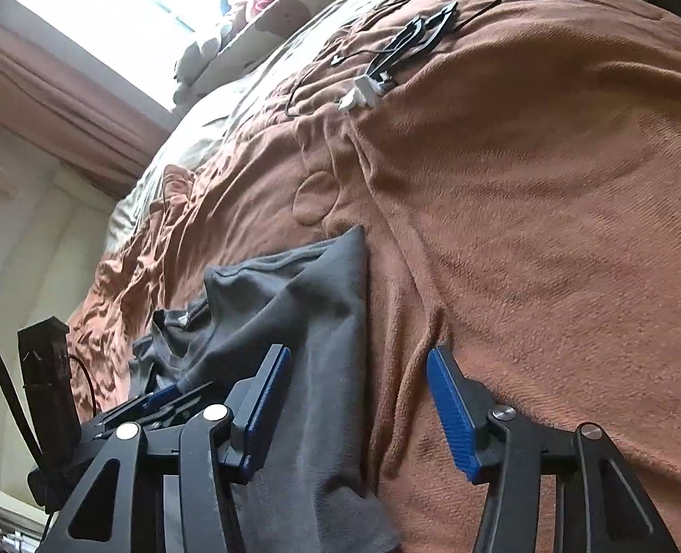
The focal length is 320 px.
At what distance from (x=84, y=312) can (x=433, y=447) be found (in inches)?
44.32

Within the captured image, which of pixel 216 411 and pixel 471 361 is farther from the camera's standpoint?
pixel 471 361

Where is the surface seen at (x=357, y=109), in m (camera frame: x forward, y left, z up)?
(0.232, -0.012, 0.130)

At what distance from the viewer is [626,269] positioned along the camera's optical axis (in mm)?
90

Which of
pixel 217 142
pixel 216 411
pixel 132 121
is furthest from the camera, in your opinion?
pixel 132 121

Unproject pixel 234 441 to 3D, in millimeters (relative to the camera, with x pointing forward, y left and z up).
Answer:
(71, 27, -41)

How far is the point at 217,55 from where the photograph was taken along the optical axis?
3.358 ft

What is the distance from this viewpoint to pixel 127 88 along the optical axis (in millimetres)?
1077

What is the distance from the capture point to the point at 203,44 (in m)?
0.992

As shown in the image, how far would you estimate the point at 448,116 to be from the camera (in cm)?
17.3

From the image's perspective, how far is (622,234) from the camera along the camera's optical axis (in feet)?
0.306

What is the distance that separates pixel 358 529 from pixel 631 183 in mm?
190

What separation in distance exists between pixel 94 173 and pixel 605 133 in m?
1.899

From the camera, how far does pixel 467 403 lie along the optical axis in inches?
3.18

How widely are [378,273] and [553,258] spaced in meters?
0.102

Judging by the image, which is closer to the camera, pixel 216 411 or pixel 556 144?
pixel 216 411

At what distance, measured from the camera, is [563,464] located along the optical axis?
57mm

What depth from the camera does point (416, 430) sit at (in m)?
0.131

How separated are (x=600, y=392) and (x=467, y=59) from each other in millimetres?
198

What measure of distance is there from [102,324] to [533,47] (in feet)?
3.534

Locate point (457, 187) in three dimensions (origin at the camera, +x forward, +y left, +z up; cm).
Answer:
(16.5, -6.3, 4.8)

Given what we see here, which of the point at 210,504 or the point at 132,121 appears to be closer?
the point at 210,504

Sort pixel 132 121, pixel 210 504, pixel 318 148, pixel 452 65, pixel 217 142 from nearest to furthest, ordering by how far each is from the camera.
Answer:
pixel 210 504 < pixel 452 65 < pixel 318 148 < pixel 217 142 < pixel 132 121
